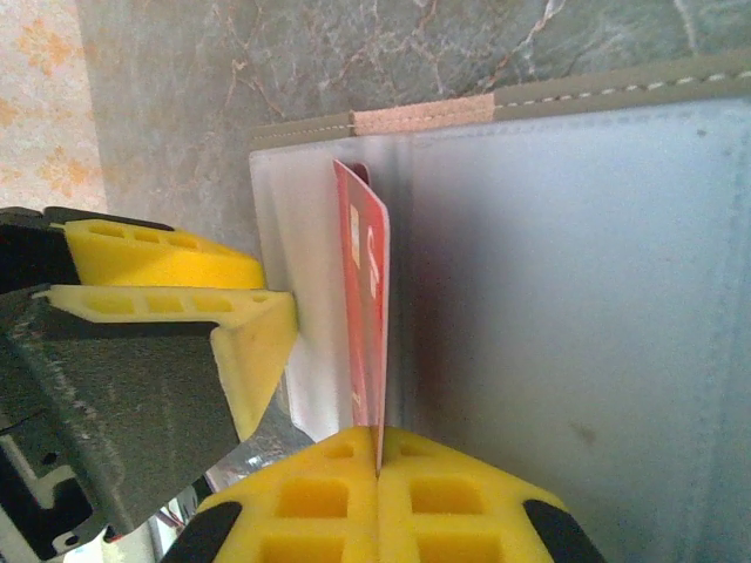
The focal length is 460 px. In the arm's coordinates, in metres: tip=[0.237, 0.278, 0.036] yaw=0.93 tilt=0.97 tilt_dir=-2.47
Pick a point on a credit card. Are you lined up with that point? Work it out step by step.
Credit card: at (369, 293)
Spot straight below the gripper: (441, 424)
Error right in the picture ≈ -0.001 m
Error up in the picture ≈ 0.033 m
Picture right, in the arm's axes = (cos(yaw), sin(yaw)) = (cos(0.93), sin(0.93)) = (0.598, 0.802)
Picture up, in the arm's axes = (-sin(yaw), cos(yaw)) = (-0.802, 0.598)
Move = error right * picture right + error up * picture up = -0.001 * (0.598, 0.802) + 0.033 * (-0.802, 0.598) = (-0.027, 0.019) m
Goal = tip + move = (0.237, 0.278) + (-0.027, 0.019) = (0.210, 0.297) m
Length of the move = sqrt((-0.027)^2 + 0.019^2) = 0.033 m
Lined up (within 0.02 m)? 0.033 >= 0.02, so no
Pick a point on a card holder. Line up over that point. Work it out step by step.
Card holder: at (610, 88)
Spot straight below the gripper: (441, 424)
Error right in the picture ≈ 0.028 m
Error up in the picture ≈ 0.067 m
Picture right, in the arm's axes = (cos(yaw), sin(yaw)) = (cos(0.93), sin(0.93)) = (0.598, 0.802)
Picture up, in the arm's axes = (-sin(yaw), cos(yaw)) = (-0.802, 0.598)
Move = error right * picture right + error up * picture up = 0.028 * (0.598, 0.802) + 0.067 * (-0.802, 0.598) = (-0.037, 0.063) m
Goal = tip + move = (0.237, 0.278) + (-0.037, 0.063) = (0.200, 0.341) m
Length of the move = sqrt((-0.037)^2 + 0.063^2) = 0.073 m
Lined up before the move (within 0.02 m)? 0.073 >= 0.02, so no
